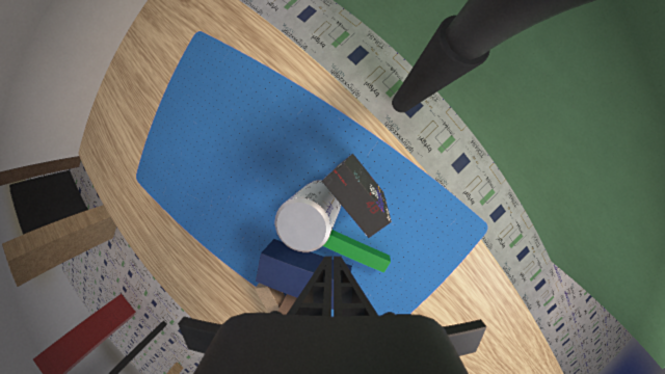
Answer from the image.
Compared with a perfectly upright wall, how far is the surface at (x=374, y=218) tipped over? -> 90 degrees
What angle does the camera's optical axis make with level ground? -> 76 degrees
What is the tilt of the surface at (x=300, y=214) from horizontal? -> 0 degrees
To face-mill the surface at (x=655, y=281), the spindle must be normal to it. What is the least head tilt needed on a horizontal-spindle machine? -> 0 degrees
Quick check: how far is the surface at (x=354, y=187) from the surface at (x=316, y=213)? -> 0.06 m
